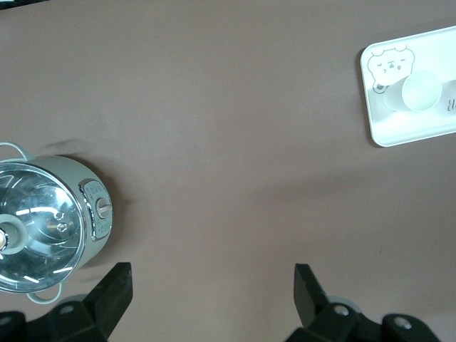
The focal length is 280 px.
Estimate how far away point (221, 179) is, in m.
0.619
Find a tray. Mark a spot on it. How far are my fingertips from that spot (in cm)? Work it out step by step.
Where the fingertips would meet: pixel (212, 278), depth ≈ 16.4 cm
Tray: pixel (410, 128), depth ≈ 60.7 cm
Forward = object depth - fingertip depth = 60.7 - 16.4 = 44.3 cm
Right of the fingertips ≈ 41.0 cm
Down from the fingertips ≈ -16.3 cm
Total distance = sqrt(forward^2 + right^2 + down^2) = sqrt(44.3^2 + 41.0^2 + (-16.3)^2) = 62.5 cm
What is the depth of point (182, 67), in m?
0.590
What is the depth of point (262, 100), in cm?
60.0
